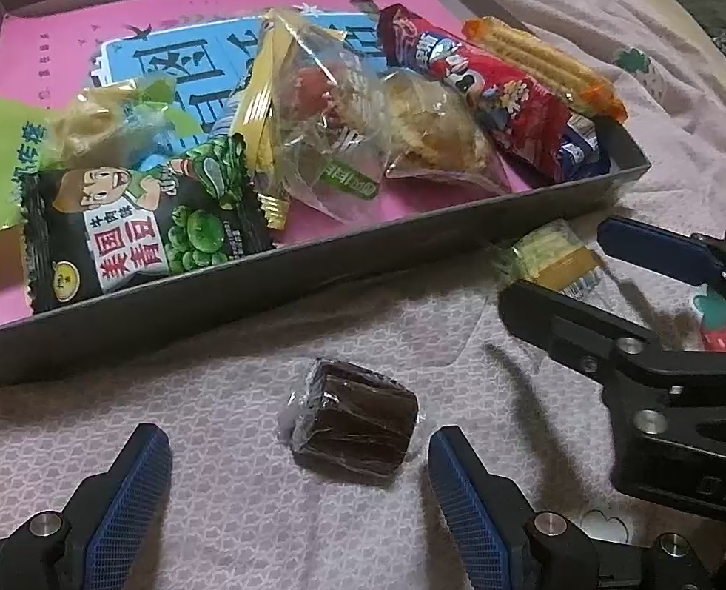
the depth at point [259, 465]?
about 4.6 inches
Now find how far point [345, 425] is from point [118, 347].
about 2.6 inches
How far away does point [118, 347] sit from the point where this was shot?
about 4.5 inches
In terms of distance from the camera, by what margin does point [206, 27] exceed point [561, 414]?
about 2.0 inches
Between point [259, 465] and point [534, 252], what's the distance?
about 4.7 inches
